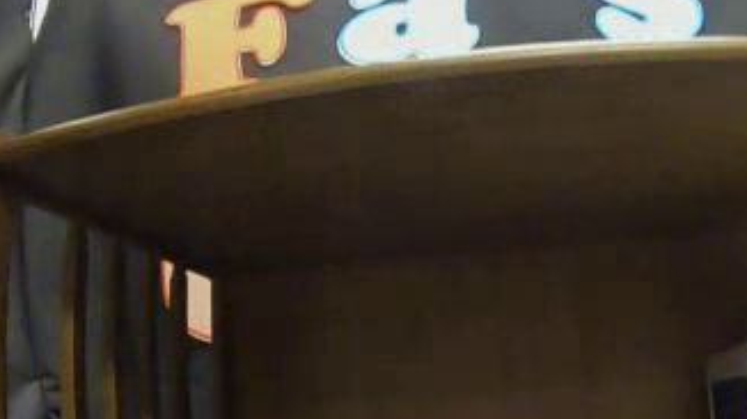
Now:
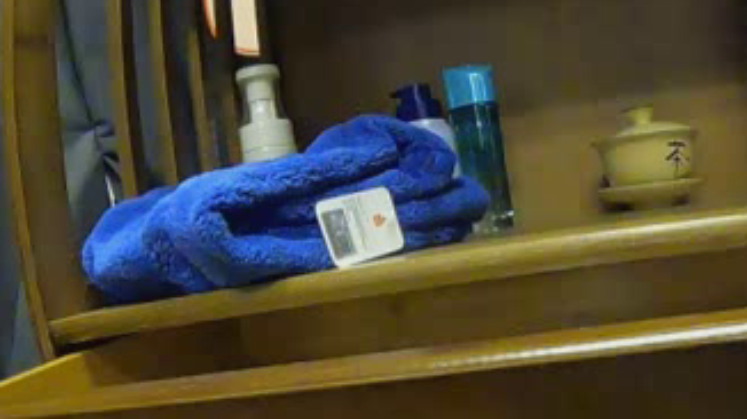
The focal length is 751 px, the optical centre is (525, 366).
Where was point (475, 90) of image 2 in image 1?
out of view
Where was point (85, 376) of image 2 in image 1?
out of view
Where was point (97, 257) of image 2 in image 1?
out of view
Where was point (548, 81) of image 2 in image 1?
out of view
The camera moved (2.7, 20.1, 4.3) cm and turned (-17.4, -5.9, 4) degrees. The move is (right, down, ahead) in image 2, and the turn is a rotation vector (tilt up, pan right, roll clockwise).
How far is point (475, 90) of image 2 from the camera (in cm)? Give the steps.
Same point in image 1: out of view, so can't triangulate
Estimated depth ≈ 54.8 cm
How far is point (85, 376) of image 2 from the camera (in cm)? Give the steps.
Same point in image 1: out of view, so can't triangulate
Estimated depth ≈ 33.7 cm
